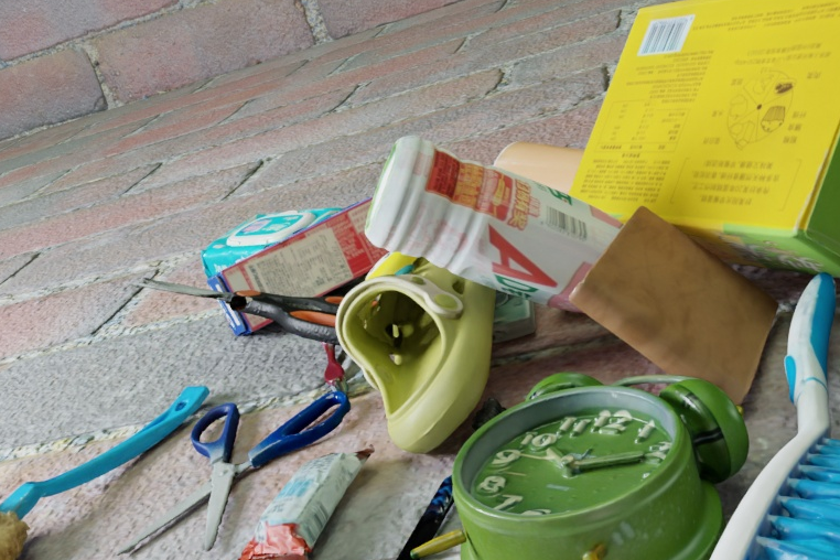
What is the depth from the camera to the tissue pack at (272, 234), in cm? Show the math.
Opposite edges: (206, 276), (337, 208)
Physical span parallel to the image plane ≈ 13.8 cm
Span in pixels = √((337 - 206)² + (276 - 208)²) = 148 px
Focal length ≈ 1010 px
Distance = focal length × physical span / span in pixels = 1010 × 13.8 / 148 = 94.2 cm
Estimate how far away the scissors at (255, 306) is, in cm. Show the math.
Opposite edges: (144, 280), (334, 326)
Physical span parallel to the image plane ≈ 14.7 cm
Span in pixels = √((334 - 144)² + (326 - 280)²) = 195 px
Distance = focal length × physical span / span in pixels = 1010 × 14.7 / 195 = 76.1 cm
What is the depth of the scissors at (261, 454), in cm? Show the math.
Opposite edges: (124, 553), (348, 398)
Physical span parallel to the image plane ≈ 16.8 cm
Span in pixels = √((348 - 124)² + (553 - 398)²) = 272 px
Distance = focal length × physical span / span in pixels = 1010 × 16.8 / 272 = 62.4 cm
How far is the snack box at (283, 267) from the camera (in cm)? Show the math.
Opposite edges: (223, 309), (384, 254)
Physical span parallel to the image plane ≈ 14.3 cm
Span in pixels = √((384 - 223)² + (309 - 254)²) = 170 px
Distance = focal length × physical span / span in pixels = 1010 × 14.3 / 170 = 85.0 cm
